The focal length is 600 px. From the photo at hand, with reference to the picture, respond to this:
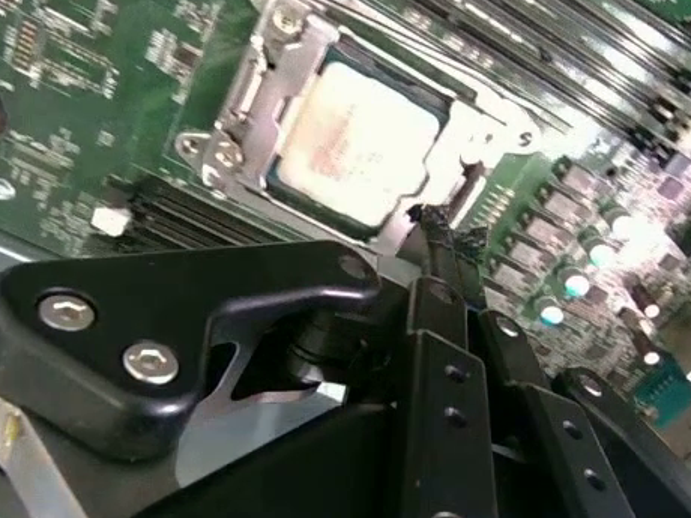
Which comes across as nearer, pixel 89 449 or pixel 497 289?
pixel 89 449

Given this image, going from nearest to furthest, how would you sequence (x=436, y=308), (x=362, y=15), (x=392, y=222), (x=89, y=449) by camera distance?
1. (x=89, y=449)
2. (x=436, y=308)
3. (x=362, y=15)
4. (x=392, y=222)

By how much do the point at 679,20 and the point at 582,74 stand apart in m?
0.030

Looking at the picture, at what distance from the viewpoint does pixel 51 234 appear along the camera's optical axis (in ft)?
0.729

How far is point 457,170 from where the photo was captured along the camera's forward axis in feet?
0.625

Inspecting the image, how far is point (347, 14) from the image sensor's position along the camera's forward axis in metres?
0.176

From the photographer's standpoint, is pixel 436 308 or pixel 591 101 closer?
pixel 436 308

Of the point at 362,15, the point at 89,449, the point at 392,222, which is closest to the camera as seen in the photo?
the point at 89,449

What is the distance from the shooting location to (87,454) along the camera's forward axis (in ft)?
0.231

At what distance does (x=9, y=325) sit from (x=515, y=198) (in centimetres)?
16.5

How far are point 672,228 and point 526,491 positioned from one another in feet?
0.511

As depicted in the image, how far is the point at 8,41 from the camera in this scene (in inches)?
7.55

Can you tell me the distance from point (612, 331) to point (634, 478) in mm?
140

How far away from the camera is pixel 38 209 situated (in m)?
0.217

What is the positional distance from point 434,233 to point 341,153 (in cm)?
5.1

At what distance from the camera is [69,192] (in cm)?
21.4

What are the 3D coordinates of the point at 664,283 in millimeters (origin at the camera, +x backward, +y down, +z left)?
(-211, 9, -118)

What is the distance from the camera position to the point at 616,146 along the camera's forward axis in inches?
7.47

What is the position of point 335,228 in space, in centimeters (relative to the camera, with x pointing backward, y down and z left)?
(-20.6, -1.0, 0.3)

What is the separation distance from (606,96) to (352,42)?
0.261 ft

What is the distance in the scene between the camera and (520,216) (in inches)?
8.02

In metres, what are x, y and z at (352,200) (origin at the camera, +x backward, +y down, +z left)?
(-0.198, -0.019, -0.003)

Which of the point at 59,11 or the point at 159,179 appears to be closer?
the point at 59,11
